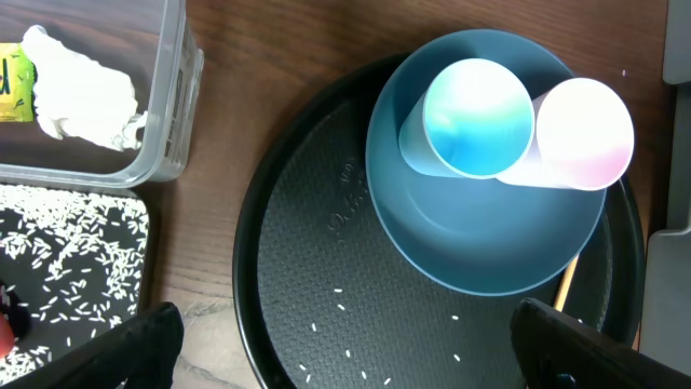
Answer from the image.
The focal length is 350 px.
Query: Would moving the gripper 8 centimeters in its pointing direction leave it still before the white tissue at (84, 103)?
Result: yes
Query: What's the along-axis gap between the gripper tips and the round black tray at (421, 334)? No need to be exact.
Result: about 14 centimeters
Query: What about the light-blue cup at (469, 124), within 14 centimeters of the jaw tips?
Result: no
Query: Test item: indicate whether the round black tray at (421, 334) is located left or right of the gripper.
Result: right
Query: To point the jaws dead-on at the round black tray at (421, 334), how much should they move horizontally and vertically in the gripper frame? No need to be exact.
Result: right by 6 centimeters / down by 16 centimeters
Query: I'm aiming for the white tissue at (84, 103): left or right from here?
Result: left
